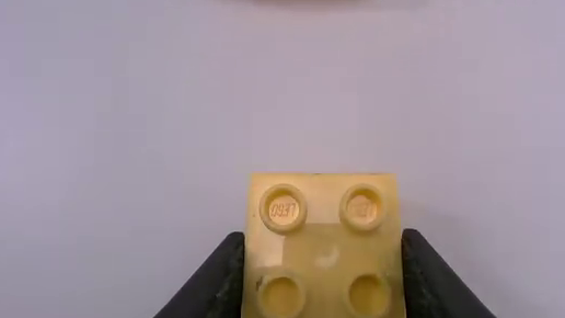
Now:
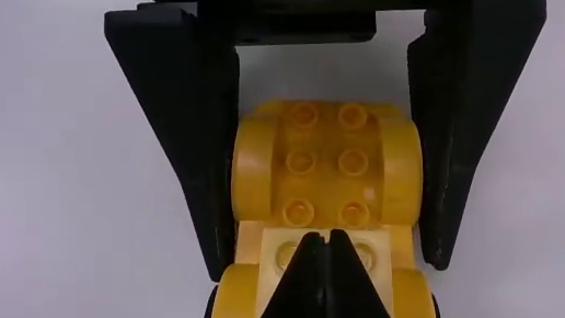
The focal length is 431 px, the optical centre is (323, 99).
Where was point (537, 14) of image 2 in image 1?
moved
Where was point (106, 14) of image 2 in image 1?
moved
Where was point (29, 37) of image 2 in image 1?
out of view
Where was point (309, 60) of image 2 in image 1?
out of view
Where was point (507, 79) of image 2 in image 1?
moved
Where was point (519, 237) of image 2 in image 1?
out of view
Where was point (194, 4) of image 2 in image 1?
out of view
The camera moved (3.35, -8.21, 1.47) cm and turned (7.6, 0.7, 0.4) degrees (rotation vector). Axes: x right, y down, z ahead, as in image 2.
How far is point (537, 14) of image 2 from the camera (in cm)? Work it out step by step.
Same point in image 1: it moved, so can't triangulate
Depth by eye: about 9.9 cm
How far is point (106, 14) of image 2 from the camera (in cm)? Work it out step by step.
Same point in image 1: it moved, so can't triangulate
Depth by eye: about 9.7 cm
